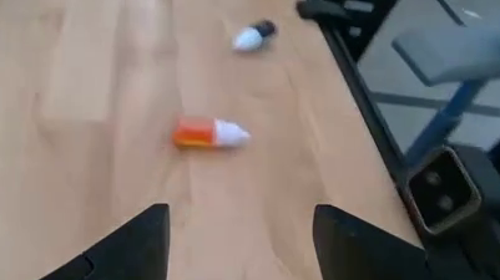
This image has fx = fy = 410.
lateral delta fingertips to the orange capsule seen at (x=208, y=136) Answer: Left by 1.0 cm.
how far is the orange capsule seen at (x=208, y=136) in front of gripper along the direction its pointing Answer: Roughly 15.6 cm.
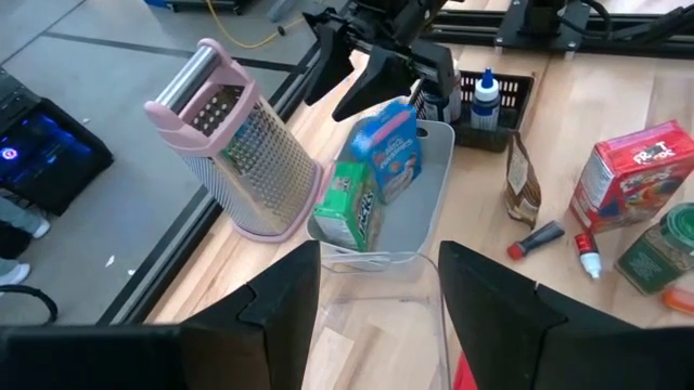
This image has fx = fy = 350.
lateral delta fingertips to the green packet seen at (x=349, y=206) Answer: Left by 1.1 cm.
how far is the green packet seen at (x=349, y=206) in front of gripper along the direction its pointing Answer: Roughly 24.5 cm.
